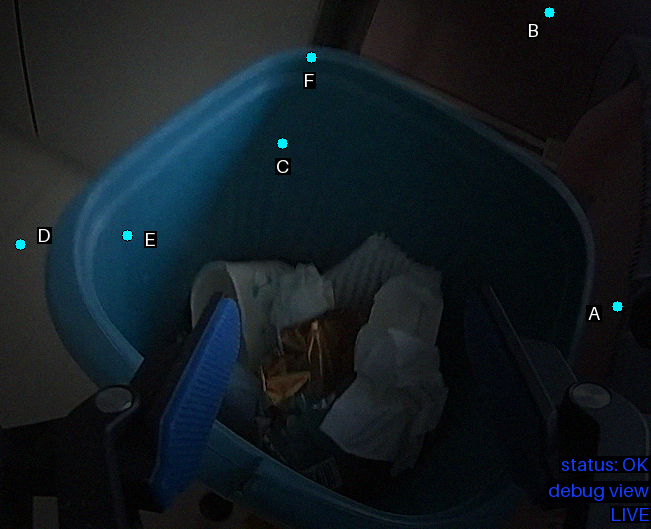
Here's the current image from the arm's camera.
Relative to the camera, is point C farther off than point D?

no

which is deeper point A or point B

point B

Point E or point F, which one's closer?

point E

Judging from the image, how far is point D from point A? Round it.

about 0.95 m

